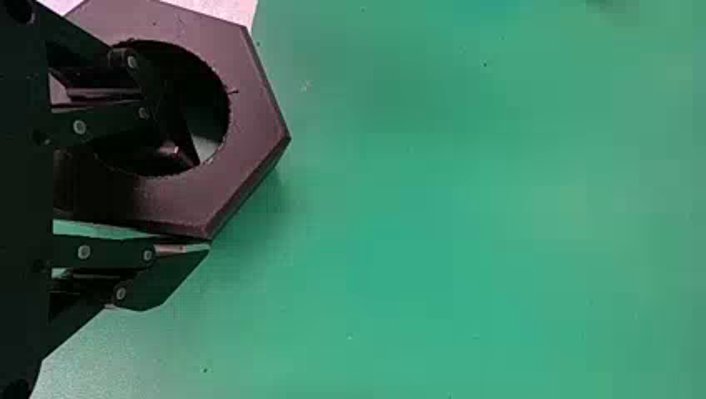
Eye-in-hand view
Camera-to-spot at <670, 47> range? Reply in plain English.
Looking through the camera, the spot at <670, 47> is about 32.6 centimeters away.

Give me the direct distance from the spot at <688, 320> to the spot at <685, 47>. Reply in plain English.
A string stretched from the spot at <688, 320> to the spot at <685, 47> would measure 24.5 centimeters.

Estimate the camera's range to the spot at <688, 320>. Reply in plain English.
From the lens, the spot at <688, 320> is about 29.1 centimeters away.

Tell me how far into the scene the spot at <678, 32> sits, measured from the camera. Reply in plain English.
The spot at <678, 32> is at a depth of 32.8 centimeters.

camera to the spot at <685, 47> distance pls
Reply in plain English.
In camera coordinates, the spot at <685, 47> has a depth of 32.9 centimeters.

